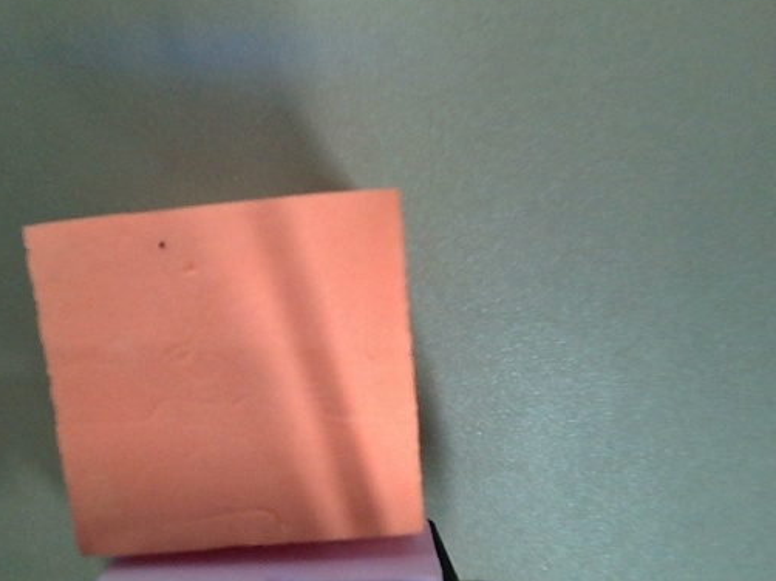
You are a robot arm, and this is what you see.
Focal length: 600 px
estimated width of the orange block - 61 millimetres.
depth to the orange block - 100 millimetres.
